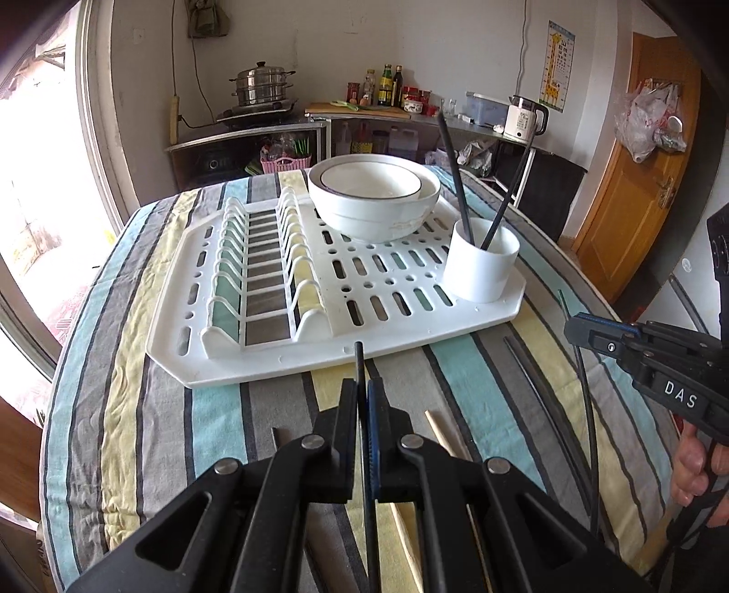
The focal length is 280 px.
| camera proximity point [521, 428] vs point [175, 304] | Point [521, 428] |
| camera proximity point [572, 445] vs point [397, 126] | Point [572, 445] |
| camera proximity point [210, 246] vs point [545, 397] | Point [545, 397] |
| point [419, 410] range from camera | 201 mm |
